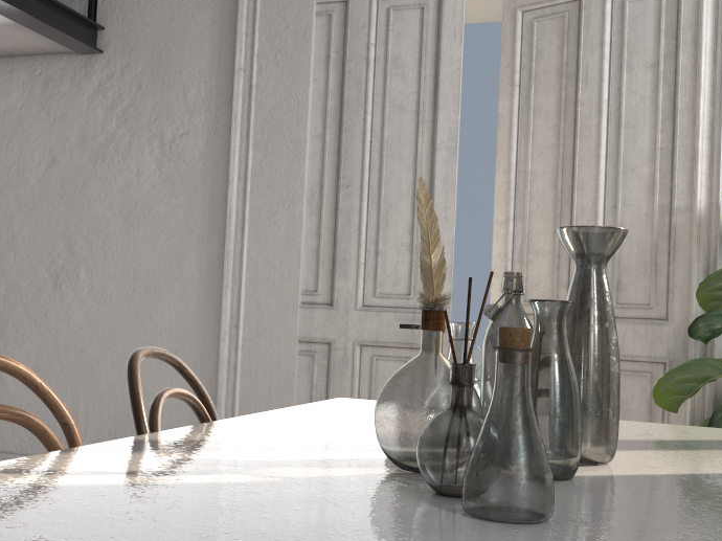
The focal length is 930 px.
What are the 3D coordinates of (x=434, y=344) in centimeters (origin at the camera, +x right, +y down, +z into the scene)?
(11, 11, 135)

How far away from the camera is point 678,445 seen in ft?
6.13

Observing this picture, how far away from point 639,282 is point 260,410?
198 cm

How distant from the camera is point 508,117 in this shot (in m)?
4.92

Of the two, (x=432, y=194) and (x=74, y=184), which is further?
(x=74, y=184)

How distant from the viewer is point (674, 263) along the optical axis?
4.30m

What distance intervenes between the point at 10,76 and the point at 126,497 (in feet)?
16.2

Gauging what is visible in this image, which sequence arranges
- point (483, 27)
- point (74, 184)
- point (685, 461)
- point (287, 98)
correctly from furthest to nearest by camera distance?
point (483, 27) → point (74, 184) → point (287, 98) → point (685, 461)

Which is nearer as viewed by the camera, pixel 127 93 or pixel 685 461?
pixel 685 461

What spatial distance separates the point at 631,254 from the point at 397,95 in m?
1.38

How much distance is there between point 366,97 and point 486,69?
40492mm

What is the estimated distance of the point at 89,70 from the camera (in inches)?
206

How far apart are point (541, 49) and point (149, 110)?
6.98 feet

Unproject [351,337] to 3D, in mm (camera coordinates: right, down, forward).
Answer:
(-52, 339, 4691)

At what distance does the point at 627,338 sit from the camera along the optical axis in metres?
4.41

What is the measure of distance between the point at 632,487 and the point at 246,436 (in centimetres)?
65

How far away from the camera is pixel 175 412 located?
4.93m

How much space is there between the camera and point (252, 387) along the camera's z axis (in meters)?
4.81

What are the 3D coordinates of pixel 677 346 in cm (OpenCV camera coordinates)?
(141, 34, 426)

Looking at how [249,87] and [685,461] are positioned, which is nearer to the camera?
[685,461]

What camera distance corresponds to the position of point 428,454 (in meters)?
1.14

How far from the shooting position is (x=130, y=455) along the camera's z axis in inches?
51.8

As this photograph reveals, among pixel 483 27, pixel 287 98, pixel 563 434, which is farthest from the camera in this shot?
pixel 483 27
